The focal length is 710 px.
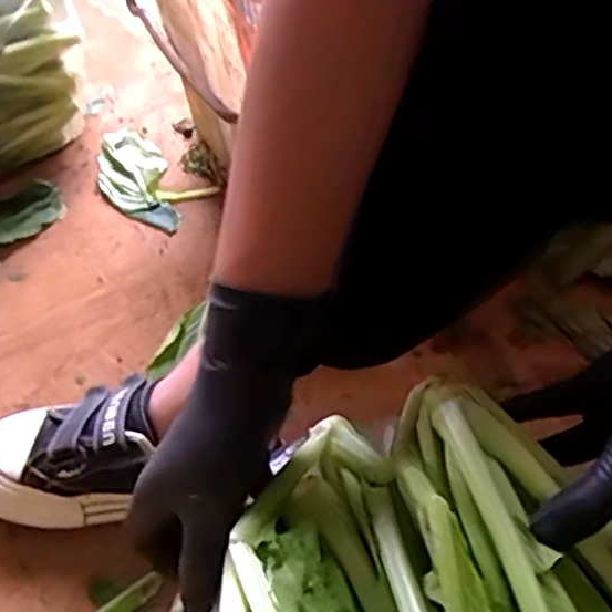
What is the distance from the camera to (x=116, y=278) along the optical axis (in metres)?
0.763

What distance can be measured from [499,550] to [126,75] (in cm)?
95.0

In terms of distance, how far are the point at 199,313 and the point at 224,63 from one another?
0.237 meters

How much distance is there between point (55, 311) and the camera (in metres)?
0.741

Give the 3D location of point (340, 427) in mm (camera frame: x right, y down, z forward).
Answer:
(19, 64, 386)

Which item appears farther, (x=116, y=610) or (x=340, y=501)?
(x=116, y=610)

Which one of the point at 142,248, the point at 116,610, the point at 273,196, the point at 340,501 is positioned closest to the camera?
the point at 273,196

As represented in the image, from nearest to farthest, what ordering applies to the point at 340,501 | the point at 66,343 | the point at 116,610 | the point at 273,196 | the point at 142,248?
1. the point at 273,196
2. the point at 340,501
3. the point at 116,610
4. the point at 66,343
5. the point at 142,248

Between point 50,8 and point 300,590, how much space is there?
2.471 feet

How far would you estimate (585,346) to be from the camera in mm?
670

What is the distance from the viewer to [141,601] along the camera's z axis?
0.538 metres

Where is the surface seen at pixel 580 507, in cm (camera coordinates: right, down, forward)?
(11.0, 8.0, 28.7)

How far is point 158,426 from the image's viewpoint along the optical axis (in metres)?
0.513

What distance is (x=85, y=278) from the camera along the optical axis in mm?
769

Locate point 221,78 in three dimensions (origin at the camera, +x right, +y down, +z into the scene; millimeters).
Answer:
(-76, -206, 632)

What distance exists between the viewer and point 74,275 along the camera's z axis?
2.546ft

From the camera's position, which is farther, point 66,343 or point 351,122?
point 66,343

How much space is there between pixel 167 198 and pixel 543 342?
450mm

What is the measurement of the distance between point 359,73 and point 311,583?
0.225 m

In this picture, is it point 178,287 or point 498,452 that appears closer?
point 498,452

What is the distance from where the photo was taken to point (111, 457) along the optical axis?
51.6 cm

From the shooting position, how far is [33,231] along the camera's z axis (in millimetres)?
820

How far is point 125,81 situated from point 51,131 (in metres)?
0.222
